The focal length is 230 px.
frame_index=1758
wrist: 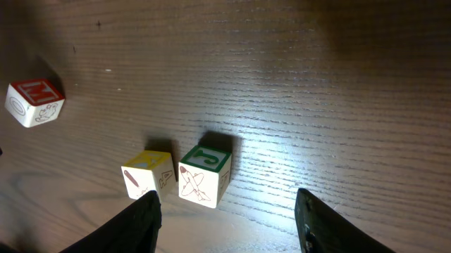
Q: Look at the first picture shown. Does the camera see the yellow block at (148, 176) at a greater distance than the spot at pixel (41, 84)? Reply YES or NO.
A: NO
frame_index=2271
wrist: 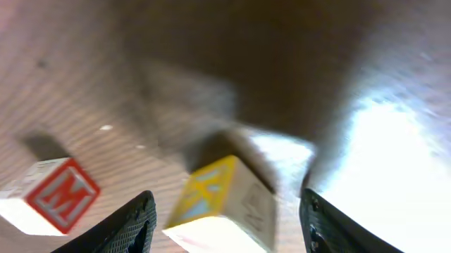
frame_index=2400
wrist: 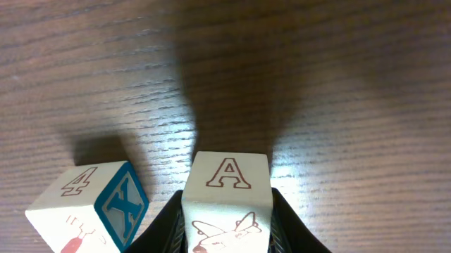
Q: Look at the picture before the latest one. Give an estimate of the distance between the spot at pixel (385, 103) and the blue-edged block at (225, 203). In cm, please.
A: 5.8 centimeters
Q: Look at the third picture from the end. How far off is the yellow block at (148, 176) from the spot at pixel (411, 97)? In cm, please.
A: 17.2 centimeters
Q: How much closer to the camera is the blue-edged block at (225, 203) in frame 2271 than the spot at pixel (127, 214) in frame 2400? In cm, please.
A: 2.4 centimeters
